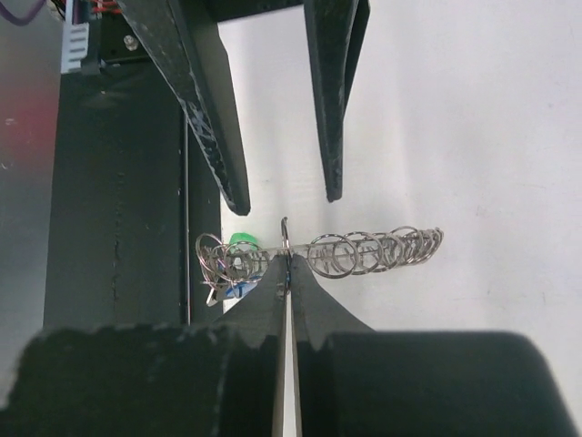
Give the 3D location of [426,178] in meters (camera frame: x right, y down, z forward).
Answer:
(0.118, -0.039, 0.312)

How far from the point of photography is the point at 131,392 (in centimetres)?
3.0

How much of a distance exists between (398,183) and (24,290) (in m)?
0.355

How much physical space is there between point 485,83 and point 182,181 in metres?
0.295

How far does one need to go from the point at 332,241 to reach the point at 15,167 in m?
0.321

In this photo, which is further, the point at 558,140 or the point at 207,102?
the point at 558,140

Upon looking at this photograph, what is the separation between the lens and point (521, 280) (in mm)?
290

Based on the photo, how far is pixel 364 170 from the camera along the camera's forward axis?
319 millimetres

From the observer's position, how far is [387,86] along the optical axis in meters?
0.332

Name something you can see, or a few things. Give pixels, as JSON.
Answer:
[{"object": "keys", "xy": [228, 265]}, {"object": "keyring", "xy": [365, 253]}]

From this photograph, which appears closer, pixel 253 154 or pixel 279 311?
pixel 279 311

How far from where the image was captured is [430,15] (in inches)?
13.43

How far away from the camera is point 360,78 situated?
336mm

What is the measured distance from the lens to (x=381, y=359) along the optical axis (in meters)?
0.032

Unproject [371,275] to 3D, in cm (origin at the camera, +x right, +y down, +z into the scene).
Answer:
(6.7, 4.4, 30.1)

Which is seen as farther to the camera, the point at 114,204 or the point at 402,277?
the point at 114,204

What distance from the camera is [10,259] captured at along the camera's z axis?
331 millimetres
